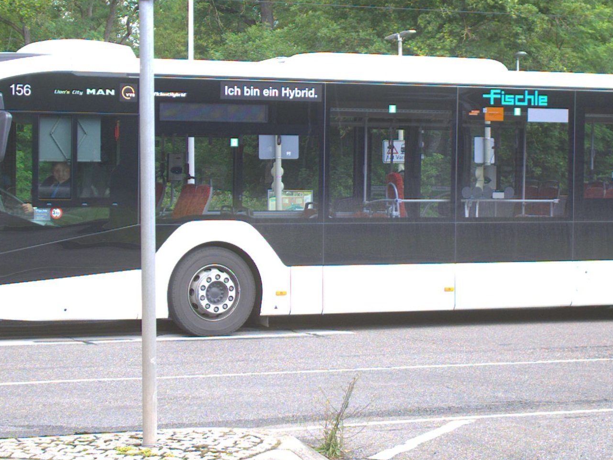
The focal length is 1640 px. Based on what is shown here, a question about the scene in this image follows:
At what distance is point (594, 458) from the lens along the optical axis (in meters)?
9.50

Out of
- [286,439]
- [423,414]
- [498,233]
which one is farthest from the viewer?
[498,233]

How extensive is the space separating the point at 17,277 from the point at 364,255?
3.78 meters

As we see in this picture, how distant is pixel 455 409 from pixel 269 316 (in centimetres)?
612

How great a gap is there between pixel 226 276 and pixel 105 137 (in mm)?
1935

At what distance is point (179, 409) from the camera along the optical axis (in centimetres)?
1148

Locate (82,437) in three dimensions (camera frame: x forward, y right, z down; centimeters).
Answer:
(1026, -141, 129)

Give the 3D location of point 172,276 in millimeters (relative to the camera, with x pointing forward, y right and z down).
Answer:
(16853, -1373, 475)

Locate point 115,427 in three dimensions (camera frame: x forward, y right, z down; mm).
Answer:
(10718, -1248, 1281)

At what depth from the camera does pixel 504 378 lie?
1363 cm

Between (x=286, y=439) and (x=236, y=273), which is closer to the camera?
(x=286, y=439)

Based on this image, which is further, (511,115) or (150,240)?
(511,115)

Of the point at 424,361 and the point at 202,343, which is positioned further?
the point at 202,343

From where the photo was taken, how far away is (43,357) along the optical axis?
1494 cm

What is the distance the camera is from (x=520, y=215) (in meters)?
21.3

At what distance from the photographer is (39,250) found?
1617cm

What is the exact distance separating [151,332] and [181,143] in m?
2.23

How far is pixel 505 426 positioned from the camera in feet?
35.0

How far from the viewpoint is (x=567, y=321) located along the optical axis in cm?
1942

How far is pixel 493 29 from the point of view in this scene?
158ft

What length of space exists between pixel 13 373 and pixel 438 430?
15.2 feet

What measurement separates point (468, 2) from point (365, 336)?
29.3 metres

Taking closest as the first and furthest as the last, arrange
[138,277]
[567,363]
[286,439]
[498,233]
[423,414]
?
[286,439] → [423,414] → [567,363] → [138,277] → [498,233]
